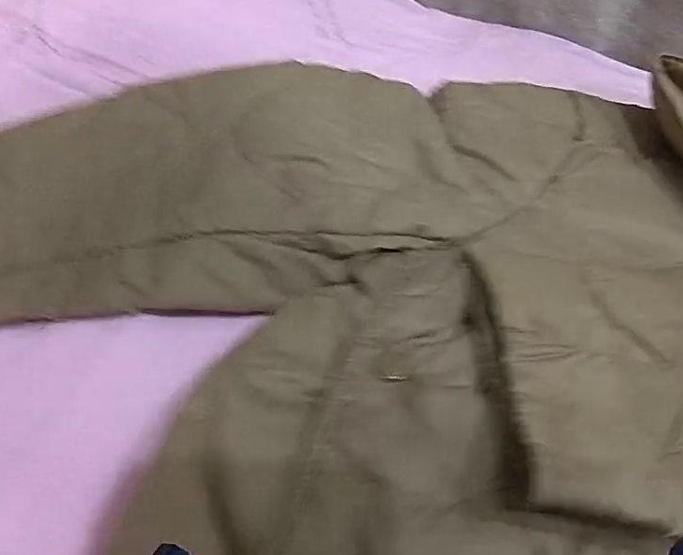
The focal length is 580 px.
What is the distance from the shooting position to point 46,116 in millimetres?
300

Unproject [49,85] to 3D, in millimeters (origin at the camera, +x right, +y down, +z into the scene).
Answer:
(-184, -125, 314)

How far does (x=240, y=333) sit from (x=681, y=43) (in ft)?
1.479

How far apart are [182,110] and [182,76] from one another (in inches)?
1.98

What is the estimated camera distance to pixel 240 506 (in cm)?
15.1

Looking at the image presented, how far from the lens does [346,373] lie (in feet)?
0.632

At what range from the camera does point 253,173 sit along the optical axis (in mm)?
259

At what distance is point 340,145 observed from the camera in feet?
0.913

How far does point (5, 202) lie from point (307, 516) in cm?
22.4

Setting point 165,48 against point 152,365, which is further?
point 165,48

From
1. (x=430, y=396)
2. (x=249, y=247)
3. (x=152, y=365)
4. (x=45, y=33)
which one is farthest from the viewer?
(x=45, y=33)

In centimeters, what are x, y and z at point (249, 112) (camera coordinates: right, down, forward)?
(-4.8, -8.4, 28.3)

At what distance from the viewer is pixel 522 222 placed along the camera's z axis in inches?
10.43

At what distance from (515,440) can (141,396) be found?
134 mm

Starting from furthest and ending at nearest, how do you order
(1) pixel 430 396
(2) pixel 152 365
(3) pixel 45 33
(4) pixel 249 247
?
(3) pixel 45 33 → (4) pixel 249 247 → (2) pixel 152 365 → (1) pixel 430 396

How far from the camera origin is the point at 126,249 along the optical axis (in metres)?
0.237

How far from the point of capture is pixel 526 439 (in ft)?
0.564

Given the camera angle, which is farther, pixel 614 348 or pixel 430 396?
pixel 614 348

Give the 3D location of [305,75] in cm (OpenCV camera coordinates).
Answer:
(-2.3, -11.4, 31.1)

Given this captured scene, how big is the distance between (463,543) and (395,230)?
136 mm

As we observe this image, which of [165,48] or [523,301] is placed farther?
[165,48]

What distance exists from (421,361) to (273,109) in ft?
0.522

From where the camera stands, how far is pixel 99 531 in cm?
16.2
